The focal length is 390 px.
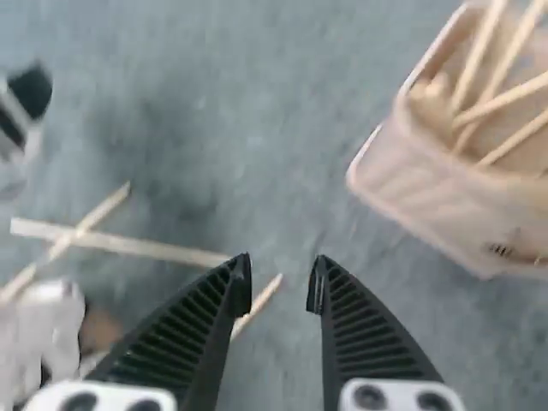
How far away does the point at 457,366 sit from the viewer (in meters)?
0.30

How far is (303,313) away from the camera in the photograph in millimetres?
309

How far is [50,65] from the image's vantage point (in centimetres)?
35.2

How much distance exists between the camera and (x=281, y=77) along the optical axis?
1.097 feet

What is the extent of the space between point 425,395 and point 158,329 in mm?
60

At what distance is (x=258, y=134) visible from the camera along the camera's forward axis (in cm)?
32.9

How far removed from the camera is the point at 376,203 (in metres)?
0.32

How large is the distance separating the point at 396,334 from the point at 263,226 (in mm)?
229

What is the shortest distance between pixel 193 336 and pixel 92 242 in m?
0.27

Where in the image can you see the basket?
(427, 197)

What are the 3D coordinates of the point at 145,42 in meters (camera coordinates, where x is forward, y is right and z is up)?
(0.350, -0.112, 0.142)

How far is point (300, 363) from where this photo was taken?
0.30 metres

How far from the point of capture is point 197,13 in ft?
1.15

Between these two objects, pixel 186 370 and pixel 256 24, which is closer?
pixel 186 370

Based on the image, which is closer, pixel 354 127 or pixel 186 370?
pixel 186 370

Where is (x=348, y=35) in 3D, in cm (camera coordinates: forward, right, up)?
(33.6, 6.7, 14.2)

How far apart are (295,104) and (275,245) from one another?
0.12 m
